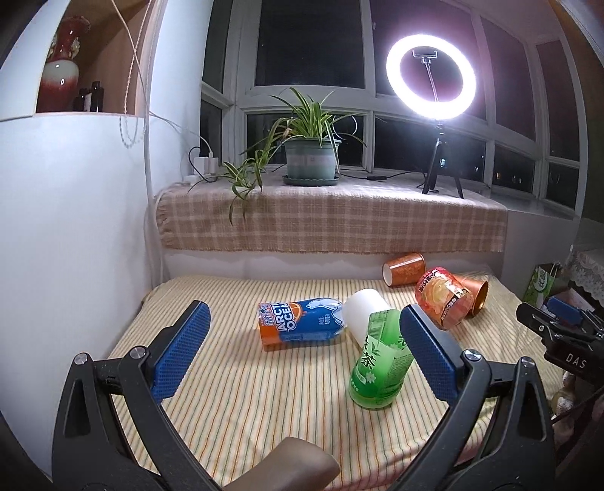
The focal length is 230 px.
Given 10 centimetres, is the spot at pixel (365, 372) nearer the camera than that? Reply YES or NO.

NO

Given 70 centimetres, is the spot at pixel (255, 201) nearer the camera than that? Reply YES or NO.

YES

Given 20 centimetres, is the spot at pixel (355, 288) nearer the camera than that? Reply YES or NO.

NO

